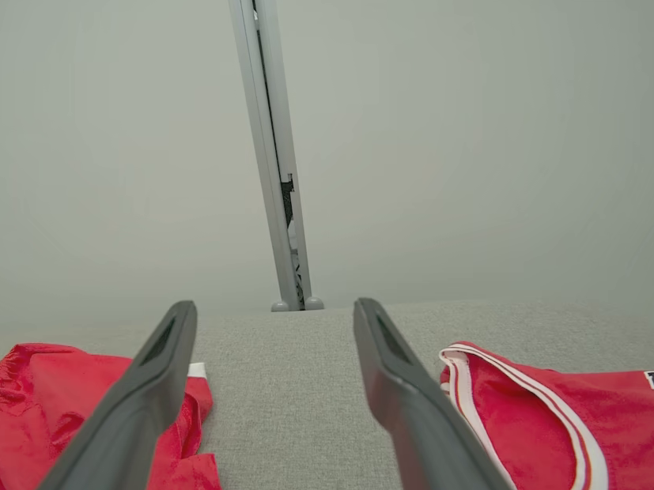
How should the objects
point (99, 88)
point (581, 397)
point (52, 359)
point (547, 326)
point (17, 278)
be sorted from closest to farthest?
point (581, 397)
point (52, 359)
point (547, 326)
point (99, 88)
point (17, 278)

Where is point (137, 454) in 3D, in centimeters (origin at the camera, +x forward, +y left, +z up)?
(6.1, 3.3, -3.7)

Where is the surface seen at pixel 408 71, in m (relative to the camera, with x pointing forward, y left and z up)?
(0.672, -0.126, 0.277)

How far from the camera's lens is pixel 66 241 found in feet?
2.46

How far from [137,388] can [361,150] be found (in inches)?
26.74

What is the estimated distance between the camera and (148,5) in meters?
0.62

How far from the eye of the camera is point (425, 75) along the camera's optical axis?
675mm

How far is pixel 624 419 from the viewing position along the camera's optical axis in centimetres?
26.0

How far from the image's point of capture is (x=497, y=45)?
658mm

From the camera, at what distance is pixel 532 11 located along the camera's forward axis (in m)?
0.64

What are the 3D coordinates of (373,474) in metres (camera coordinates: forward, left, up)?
(0.259, -0.032, -0.157)

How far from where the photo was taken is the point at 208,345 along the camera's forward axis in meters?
0.43

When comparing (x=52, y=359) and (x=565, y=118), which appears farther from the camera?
(x=565, y=118)

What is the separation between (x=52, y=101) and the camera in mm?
664

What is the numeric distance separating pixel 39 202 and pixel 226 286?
41.8cm

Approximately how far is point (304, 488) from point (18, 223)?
82.6 cm

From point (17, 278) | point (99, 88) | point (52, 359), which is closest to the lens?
point (52, 359)

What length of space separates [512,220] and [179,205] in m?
0.61

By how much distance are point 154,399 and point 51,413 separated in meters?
0.28

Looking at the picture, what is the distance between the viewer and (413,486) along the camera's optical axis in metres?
0.07

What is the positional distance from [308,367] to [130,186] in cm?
55.1

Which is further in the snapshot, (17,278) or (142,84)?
(17,278)
